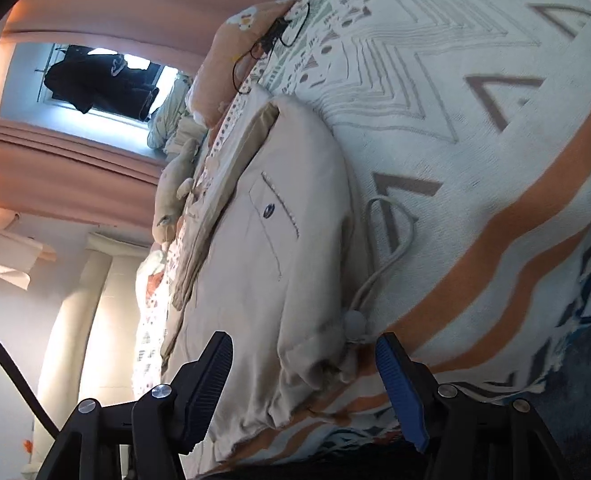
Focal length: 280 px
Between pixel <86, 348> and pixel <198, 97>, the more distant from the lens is pixel <86, 348>.
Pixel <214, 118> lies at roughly 0.994 meters from the camera.
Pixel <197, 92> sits 0.938 meters from the camera.
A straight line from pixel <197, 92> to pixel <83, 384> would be 1.364 meters long.
